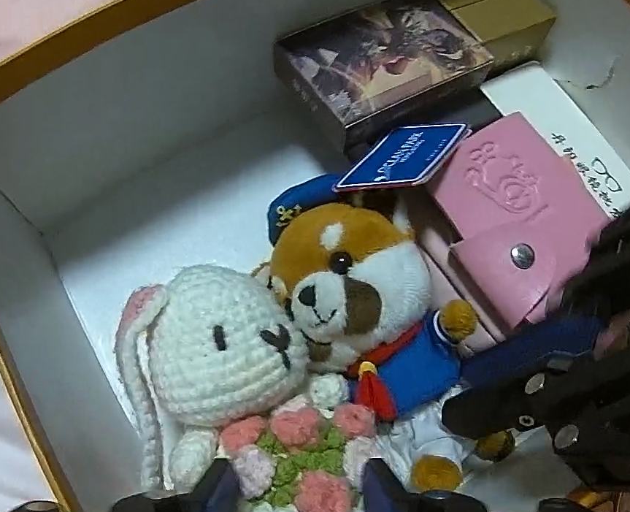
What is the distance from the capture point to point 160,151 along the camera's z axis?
261 mm

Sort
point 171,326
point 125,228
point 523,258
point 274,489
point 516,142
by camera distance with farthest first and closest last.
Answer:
point 125,228, point 516,142, point 523,258, point 171,326, point 274,489

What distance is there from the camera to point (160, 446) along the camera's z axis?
0.163 metres

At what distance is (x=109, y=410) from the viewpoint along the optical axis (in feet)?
0.651

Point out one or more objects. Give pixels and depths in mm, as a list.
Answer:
- white crochet bunny (220, 353): 167 mm
- blue tag (402, 155): 216 mm
- fox plush (351, 287): 194 mm
- gold box (504, 13): 261 mm
- pink snap wallet (519, 214): 213 mm
- dark picture box (380, 60): 239 mm

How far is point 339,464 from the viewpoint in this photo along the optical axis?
157mm

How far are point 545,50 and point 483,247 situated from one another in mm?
161

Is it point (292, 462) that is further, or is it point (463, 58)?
point (463, 58)

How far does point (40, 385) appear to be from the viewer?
0.136 meters

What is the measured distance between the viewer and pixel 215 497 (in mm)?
108

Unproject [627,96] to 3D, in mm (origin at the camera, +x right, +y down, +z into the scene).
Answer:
(166, -92, 250)

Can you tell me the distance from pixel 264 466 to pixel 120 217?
0.158 metres

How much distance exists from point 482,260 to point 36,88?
0.183 meters

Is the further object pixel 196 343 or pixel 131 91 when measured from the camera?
pixel 131 91

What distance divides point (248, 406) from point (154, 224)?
5.03 inches

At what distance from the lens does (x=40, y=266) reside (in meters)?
0.217

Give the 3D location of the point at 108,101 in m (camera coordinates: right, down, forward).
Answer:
(-0.086, -0.068, 0.213)

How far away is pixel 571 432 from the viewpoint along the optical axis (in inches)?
4.36
